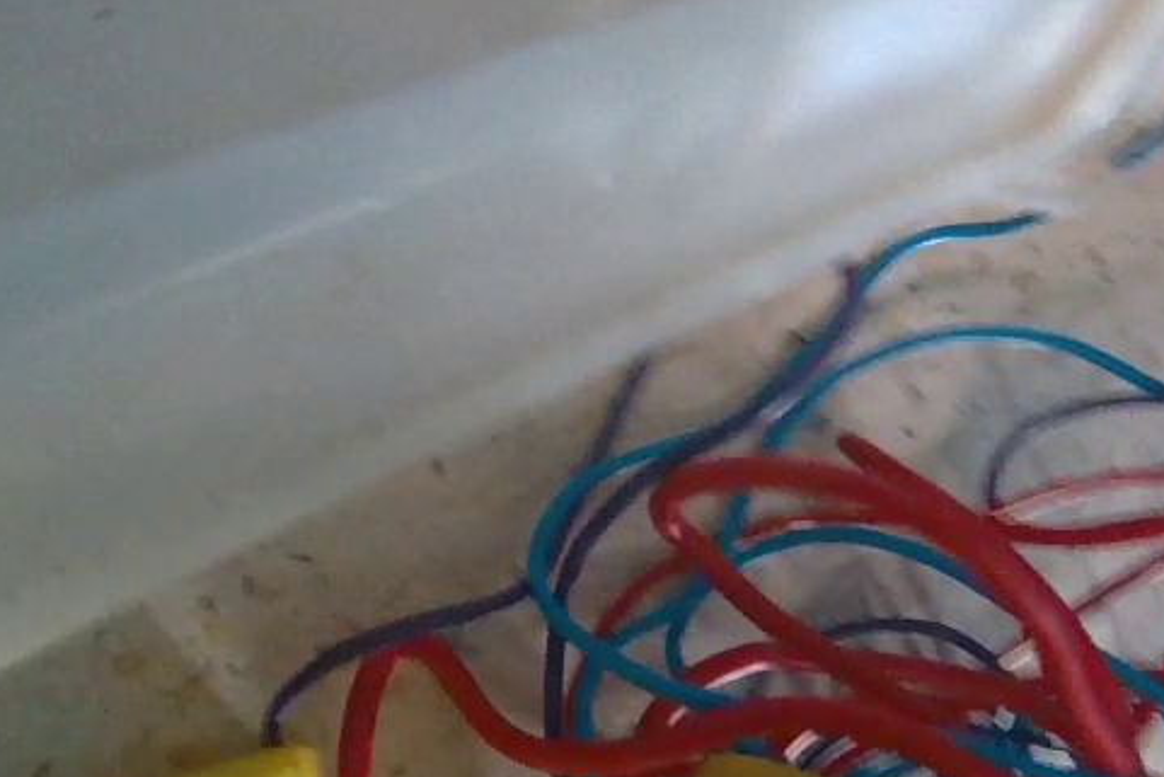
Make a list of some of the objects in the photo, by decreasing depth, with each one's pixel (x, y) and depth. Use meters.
1. purple wire: [937, 630]; 0.124 m
2. blue wire: [848, 536]; 0.116 m

